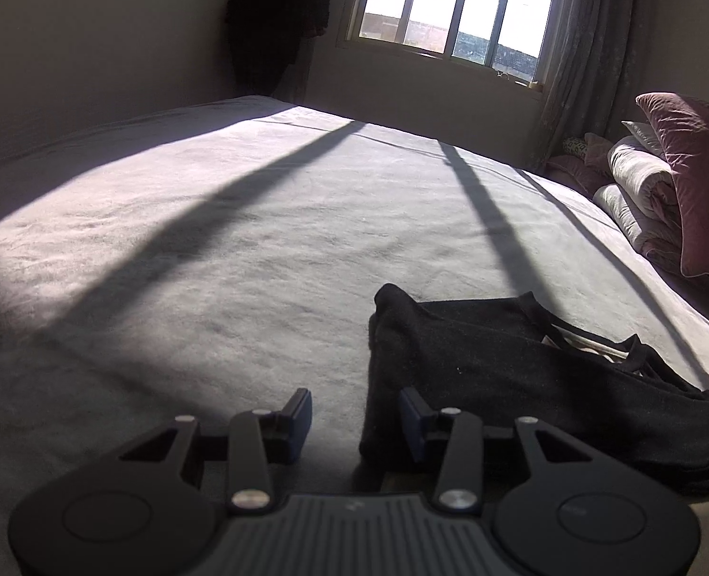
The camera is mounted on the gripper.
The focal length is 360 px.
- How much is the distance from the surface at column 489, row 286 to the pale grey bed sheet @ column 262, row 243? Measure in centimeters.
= 22.2
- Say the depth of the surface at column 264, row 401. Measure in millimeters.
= 174
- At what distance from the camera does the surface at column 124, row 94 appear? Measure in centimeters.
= 121.4
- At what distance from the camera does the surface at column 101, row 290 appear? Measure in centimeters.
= 21.3
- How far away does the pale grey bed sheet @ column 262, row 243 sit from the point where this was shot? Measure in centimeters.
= 31.5
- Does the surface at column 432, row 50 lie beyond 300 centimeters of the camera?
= No
